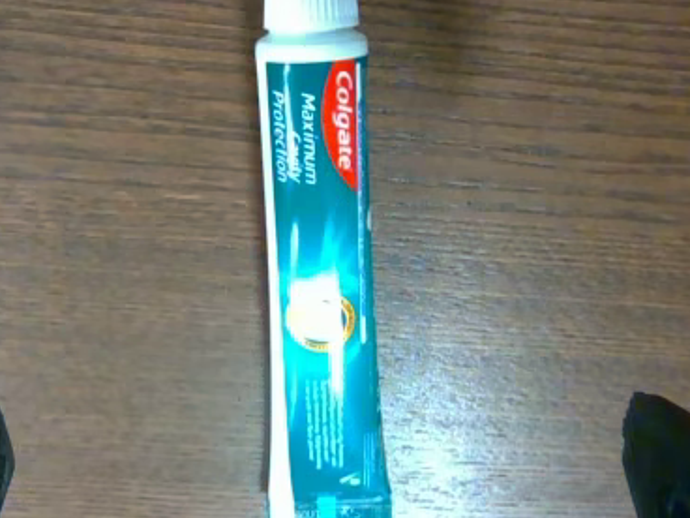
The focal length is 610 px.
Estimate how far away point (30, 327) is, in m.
0.151
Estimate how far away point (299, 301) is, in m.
0.130
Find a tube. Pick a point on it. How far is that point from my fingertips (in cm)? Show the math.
Where the fingertips would meet: at (299, 435), depth ≈ 9.5 cm
Tube: at (329, 477), depth ≈ 15.3 cm
Forward = object depth - fingertip depth = 15.3 - 9.5 = 5.8 cm
Right of the fingertips ≈ 0.7 cm
Down from the fingertips ≈ 3.2 cm
Total distance = √(forward² + right² + down²) = √(5.8² + 0.7² + 3.2²) = 6.7 cm
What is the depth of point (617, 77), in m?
0.137
